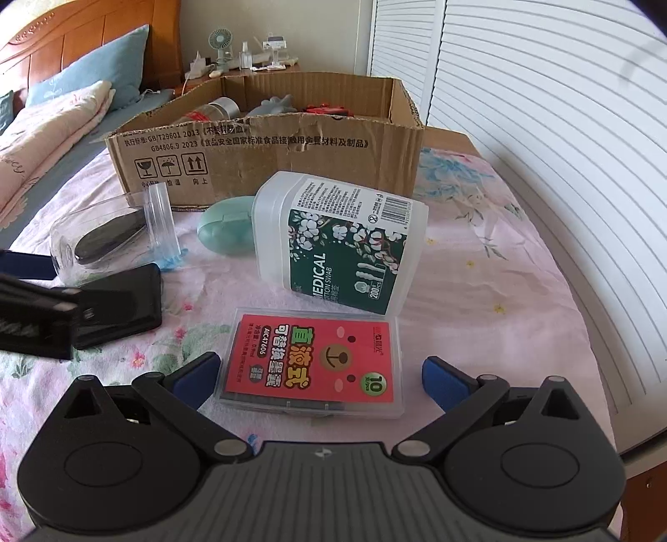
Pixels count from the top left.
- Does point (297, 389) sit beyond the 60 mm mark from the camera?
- yes
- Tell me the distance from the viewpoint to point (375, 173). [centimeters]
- roughly 20.2 cm
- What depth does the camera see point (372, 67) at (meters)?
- roughly 1.160 m
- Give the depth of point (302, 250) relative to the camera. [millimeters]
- roughly 152 mm
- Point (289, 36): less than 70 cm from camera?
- no
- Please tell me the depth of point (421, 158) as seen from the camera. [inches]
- roughly 12.4 in
